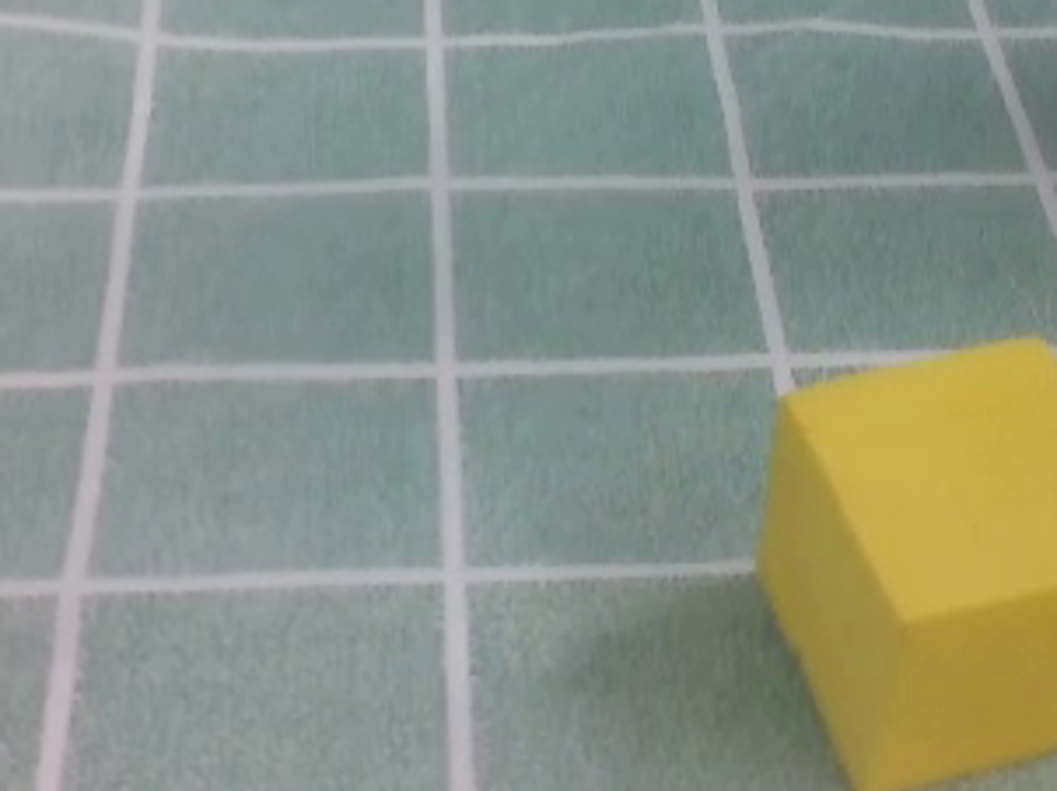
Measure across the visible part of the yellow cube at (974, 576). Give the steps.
Real size ≈ 4.9 cm
Opposite edges: (915, 363), (1026, 760)
Size in pixels = √((1026 − 915)² + (760 − 363)²) = 412 px
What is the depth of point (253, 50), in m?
0.351
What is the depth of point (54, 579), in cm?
26.8
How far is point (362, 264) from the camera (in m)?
0.314
